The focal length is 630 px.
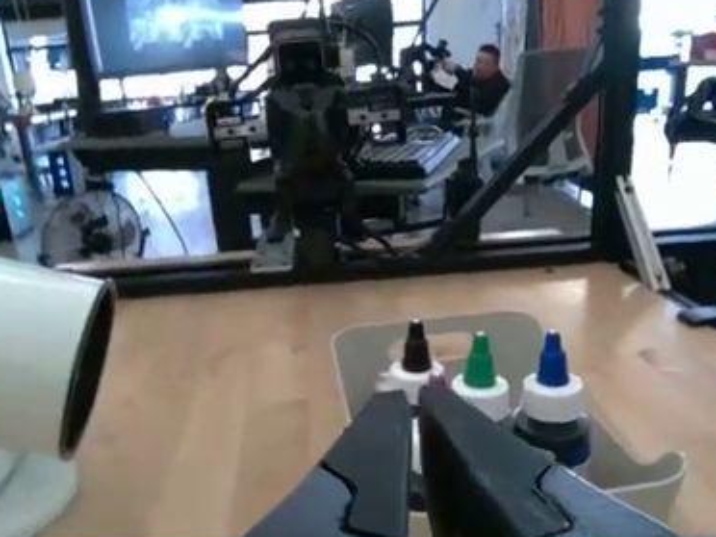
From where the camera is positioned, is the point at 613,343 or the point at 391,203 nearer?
the point at 613,343

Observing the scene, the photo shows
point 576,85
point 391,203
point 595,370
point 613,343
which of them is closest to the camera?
point 595,370

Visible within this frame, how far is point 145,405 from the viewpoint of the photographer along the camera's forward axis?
1.628 feet

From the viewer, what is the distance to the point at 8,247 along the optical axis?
3.544 meters

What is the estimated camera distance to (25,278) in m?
0.337

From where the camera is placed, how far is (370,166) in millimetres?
1047

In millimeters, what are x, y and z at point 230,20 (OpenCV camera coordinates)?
(-326, -629, 1603)

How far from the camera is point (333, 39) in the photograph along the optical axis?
662 millimetres

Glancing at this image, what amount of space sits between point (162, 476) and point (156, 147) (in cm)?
91.7

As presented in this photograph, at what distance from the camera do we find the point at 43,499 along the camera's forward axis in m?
0.370

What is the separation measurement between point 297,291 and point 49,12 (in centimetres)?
432.9

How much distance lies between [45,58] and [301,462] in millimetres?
4562

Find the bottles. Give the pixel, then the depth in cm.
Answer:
(478, 376), 29.5 cm

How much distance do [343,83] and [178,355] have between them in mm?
311

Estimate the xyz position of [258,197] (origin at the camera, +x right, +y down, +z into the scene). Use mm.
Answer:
(-180, -128, 1136)

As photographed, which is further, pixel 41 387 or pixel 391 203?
pixel 391 203

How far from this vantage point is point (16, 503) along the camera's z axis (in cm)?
36.6

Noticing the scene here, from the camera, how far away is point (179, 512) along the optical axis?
368mm
